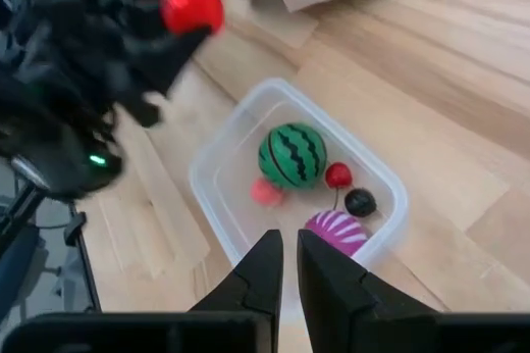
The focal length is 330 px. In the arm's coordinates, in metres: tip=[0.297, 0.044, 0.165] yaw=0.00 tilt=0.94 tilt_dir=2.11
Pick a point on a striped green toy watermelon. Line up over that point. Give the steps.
Striped green toy watermelon: at (292, 147)
Going straight down, the gripper lands at: (418, 289)
Gap right in the image ≈ -0.066 m
Gap up in the image ≈ 0.111 m
Image right, in the arm's axes = (cos(yaw), sin(yaw)) = (cos(0.00), sin(0.00)) = (1.000, 0.000)
Image up, in the arm's axes = (-sin(yaw), cos(yaw)) = (0.000, 1.000)
Move = gap right × image right + gap up × image up = -0.066 × (1.000, 0.000) + 0.111 × (0.000, 1.000) = (-0.066, 0.111) m
New position = tip + move = (0.297, 0.044) + (-0.066, 0.111) = (0.231, 0.155) m
Distance to move = √((-0.066)² + 0.111²) = 0.129 m
Already lined up (within 0.02 m)? 0.129 ≥ 0.02, so no
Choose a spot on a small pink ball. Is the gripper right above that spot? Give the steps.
Small pink ball: at (267, 195)
Going straight down, the gripper lands at: (418, 289)
Gap right in the image ≈ -0.117 m
Gap up in the image ≈ 0.093 m
Image right, in the arm's axes = (cos(yaw), sin(yaw)) = (cos(0.00), sin(0.00)) = (1.000, 0.000)
Image up, in the arm's axes = (-sin(yaw), cos(yaw)) = (0.000, 1.000)
Move = gap right × image right + gap up × image up = -0.117 × (1.000, 0.000) + 0.093 × (0.000, 1.000) = (-0.117, 0.093) m
New position = tip + move = (0.297, 0.044) + (-0.117, 0.093) = (0.180, 0.137) m
Distance to move = √((-0.117)² + 0.093²) = 0.149 m
Lined up (within 0.02 m)? 0.149 ≥ 0.02, so no
